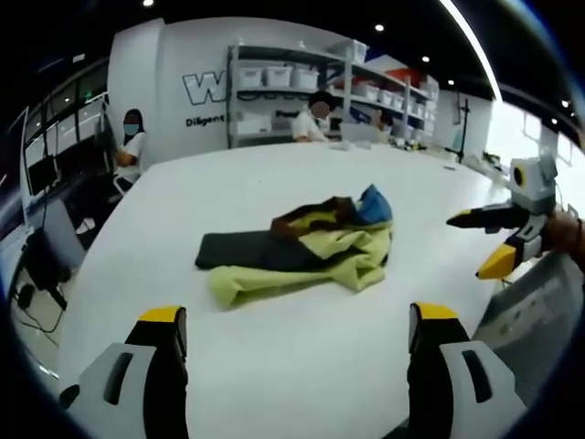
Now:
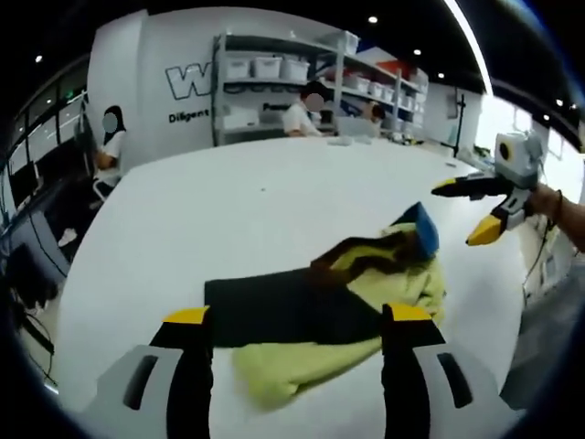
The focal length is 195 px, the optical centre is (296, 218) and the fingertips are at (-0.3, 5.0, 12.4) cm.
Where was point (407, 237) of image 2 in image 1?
[340, 202]
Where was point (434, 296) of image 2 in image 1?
[373, 255]
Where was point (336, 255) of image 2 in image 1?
[294, 218]
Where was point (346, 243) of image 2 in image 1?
[302, 210]
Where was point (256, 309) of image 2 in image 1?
[233, 249]
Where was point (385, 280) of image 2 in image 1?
[325, 234]
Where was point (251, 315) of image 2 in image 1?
[228, 252]
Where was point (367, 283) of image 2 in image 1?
[313, 237]
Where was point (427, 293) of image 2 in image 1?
[366, 250]
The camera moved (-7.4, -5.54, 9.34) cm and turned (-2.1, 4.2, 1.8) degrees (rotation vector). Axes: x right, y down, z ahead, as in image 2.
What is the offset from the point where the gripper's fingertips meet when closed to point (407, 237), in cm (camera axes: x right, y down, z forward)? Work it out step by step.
Same point in image 1: (340, 202)
Lens distortion: too large to triangulate
Estimated depth ≈ 17.6 cm
Right of the camera ≈ 11.4 cm
Down from the camera ≈ 1.9 cm
From the fingertips = (right, down, depth) − fingertips = (11.4, 1.9, 17.6) − (-0.3, 5.0, 12.4) = (11.7, -3.1, 5.2) cm
Would the fingertips close on that exact spot? no
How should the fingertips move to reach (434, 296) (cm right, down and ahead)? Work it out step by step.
Same point in image 1: (373, 255)
Lens distortion: too large to triangulate
Estimated depth ≈ 18.2 cm
Right of the camera ≈ 17.2 cm
Down from the camera ≈ 9.7 cm
From the fingertips = (right, down, depth) − fingertips = (17.2, 9.7, 18.2) − (-0.3, 5.0, 12.4) = (17.5, 4.7, 5.8) cm
Would the fingertips close on that exact spot? no
